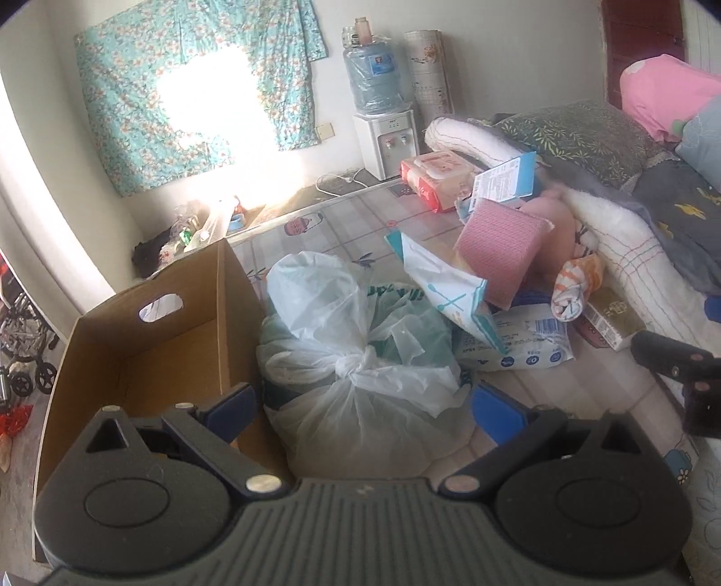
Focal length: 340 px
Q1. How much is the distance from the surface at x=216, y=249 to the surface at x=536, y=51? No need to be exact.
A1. The distance of the surface at x=216, y=249 from the surface at x=536, y=51 is about 247 centimeters.

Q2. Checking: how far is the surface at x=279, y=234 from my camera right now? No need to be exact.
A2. The surface at x=279, y=234 sits 62 centimeters from the camera.

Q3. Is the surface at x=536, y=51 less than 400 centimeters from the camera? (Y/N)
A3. Y

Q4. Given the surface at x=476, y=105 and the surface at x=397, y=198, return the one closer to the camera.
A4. In this photo, of the surface at x=476, y=105 and the surface at x=397, y=198, the one closer to the camera is the surface at x=397, y=198.

